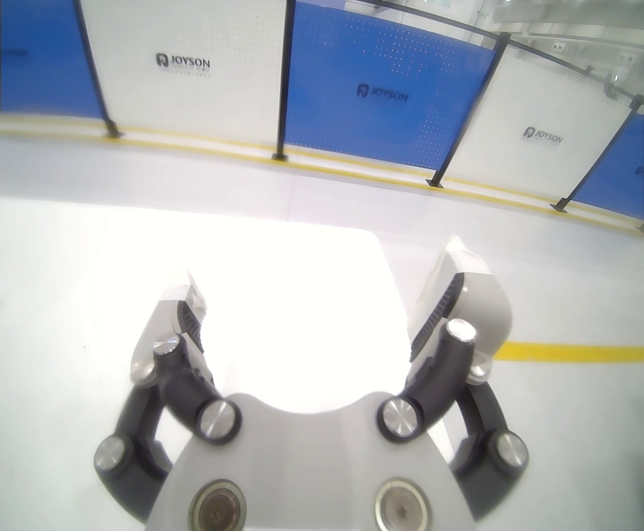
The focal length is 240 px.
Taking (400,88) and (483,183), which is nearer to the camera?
(400,88)

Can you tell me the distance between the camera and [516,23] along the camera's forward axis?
5.209 feet

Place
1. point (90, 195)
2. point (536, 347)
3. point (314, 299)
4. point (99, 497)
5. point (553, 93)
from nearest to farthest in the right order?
point (99, 497), point (314, 299), point (536, 347), point (90, 195), point (553, 93)

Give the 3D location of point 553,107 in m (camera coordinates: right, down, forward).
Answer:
(2.011, -1.209, 1.838)

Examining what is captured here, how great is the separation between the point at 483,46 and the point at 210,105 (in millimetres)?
2120

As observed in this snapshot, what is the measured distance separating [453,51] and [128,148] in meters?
2.585

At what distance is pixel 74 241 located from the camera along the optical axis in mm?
355

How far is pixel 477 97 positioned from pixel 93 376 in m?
2.588

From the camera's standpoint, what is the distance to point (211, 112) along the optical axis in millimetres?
1930

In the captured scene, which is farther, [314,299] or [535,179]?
[535,179]

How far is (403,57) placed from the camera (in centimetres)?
168.2

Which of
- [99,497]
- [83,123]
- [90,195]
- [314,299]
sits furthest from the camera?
[83,123]

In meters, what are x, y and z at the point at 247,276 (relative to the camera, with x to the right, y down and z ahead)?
(-0.099, 0.035, 0.357)

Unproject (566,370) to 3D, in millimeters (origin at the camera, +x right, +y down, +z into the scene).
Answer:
(1309, 620, 1128)

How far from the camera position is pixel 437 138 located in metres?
2.039

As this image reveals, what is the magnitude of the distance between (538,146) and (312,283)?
283.1cm

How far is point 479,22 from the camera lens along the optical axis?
1.599m

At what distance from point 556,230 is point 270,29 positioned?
289.6 cm

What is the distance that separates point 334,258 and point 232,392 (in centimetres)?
24.7

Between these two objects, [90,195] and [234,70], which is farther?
[234,70]

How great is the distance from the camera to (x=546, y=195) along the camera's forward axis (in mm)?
2379

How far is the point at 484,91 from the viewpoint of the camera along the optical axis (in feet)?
5.893

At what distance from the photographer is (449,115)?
1.923 metres
